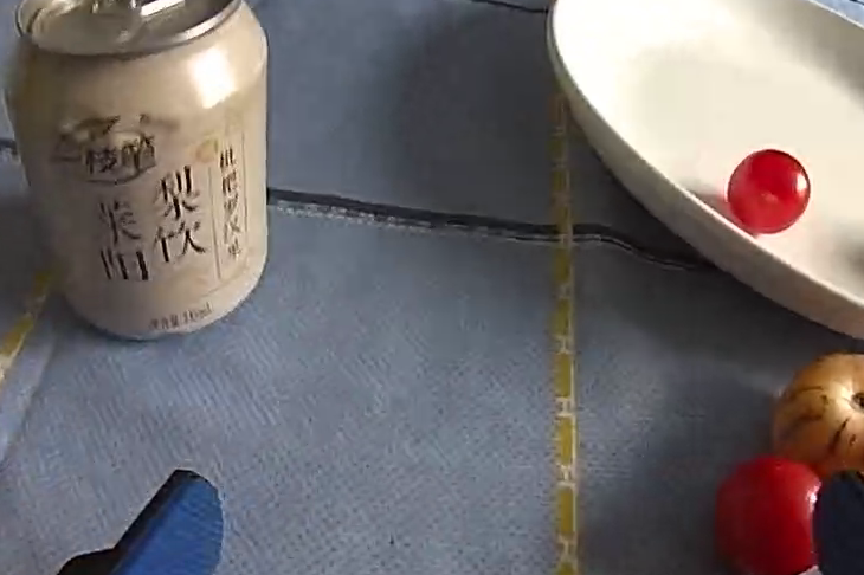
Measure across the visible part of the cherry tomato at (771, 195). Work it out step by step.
True size ~ 2.8 cm
Edge pixels: (737, 166), (798, 218)
Size in pixels = sqrt((798 - 737)**2 + (218 - 166)**2) = 80 px
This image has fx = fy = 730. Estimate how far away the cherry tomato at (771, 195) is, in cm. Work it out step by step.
Depth = focal length * true size / size in pixels = 730 * 2.8 / 80 = 25.5 cm
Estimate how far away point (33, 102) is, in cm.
12.5
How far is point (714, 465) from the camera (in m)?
0.195
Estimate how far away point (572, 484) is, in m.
0.183
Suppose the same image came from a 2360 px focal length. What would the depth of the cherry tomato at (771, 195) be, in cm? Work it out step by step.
Depth = focal length * true size / size in pixels = 2360 * 2.8 / 80 = 82.6 cm
